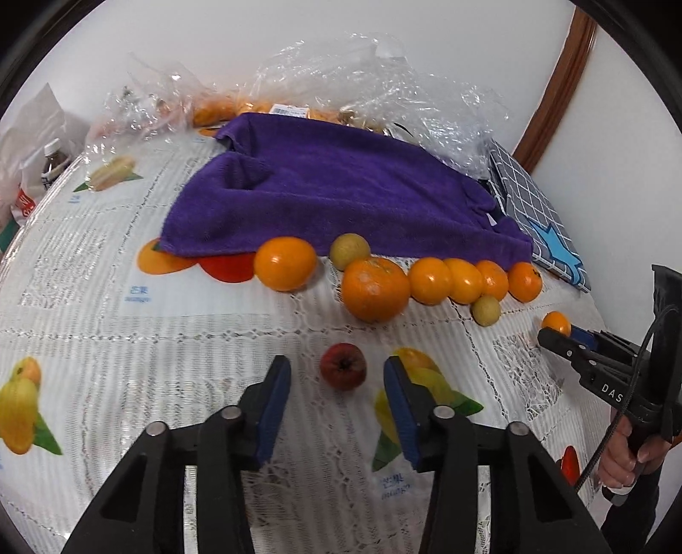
width of the small red fruit (cm): 2.3
sensor-to-small red fruit distance (cm): 11.8
